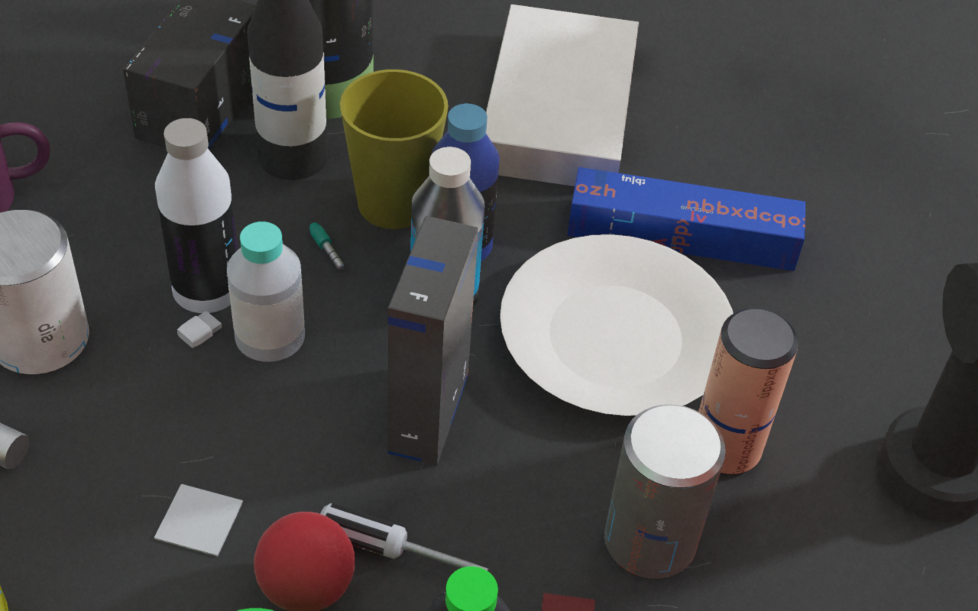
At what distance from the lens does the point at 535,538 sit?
102.9 cm

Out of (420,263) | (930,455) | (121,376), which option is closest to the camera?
(420,263)

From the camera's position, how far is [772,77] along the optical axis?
1379 mm

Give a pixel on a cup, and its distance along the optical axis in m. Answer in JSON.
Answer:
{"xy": [391, 160], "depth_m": 1.147}

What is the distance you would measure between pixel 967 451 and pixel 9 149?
824 mm

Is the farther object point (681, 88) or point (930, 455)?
point (681, 88)

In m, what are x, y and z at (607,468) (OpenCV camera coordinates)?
(0.088, 0.120, 1.072)

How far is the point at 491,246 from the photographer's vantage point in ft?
3.963

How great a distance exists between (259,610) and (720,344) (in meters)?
0.355

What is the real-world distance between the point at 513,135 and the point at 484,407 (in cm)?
26.7

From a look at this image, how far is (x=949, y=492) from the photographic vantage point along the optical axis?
103.2 cm

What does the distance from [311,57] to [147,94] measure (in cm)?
16.1

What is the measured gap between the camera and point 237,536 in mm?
1017

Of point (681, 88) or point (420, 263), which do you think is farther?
point (681, 88)

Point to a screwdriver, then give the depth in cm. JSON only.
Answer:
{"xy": [383, 536], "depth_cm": 99.6}

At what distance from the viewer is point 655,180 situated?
1.219 meters

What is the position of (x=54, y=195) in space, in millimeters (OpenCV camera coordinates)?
(-366, -92, 1225)

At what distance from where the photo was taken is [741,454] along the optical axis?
105.0 cm

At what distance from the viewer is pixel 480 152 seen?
1.119 metres
